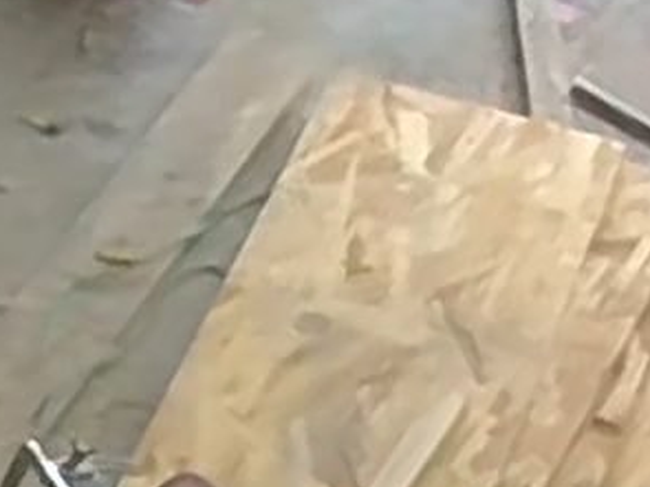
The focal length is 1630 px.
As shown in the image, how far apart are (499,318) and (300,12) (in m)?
0.442

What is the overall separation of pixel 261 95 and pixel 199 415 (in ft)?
1.367

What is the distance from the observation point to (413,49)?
177.6 cm

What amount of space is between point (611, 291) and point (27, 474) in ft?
1.960

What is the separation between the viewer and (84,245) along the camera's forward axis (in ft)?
5.441

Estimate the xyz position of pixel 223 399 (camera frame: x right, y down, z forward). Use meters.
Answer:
(-0.093, 0.144, 1.494)

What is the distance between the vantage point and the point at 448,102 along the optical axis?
168.0 cm

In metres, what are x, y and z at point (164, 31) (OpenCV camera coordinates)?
(-0.181, -0.238, 1.839)

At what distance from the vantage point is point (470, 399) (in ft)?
4.832

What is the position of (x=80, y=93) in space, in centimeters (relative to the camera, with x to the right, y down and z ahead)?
(-26.8, -16.4, 178.4)

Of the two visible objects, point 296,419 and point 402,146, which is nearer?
point 296,419

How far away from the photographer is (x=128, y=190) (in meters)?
1.705

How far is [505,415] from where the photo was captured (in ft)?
4.827

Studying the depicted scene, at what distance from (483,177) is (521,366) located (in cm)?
23.6

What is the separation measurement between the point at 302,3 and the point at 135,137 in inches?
9.17

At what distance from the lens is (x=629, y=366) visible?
60.74 inches

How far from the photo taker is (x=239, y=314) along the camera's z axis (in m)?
1.544

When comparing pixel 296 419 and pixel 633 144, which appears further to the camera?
pixel 633 144

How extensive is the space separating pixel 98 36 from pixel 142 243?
1.050 feet

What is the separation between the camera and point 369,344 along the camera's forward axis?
4.967 feet
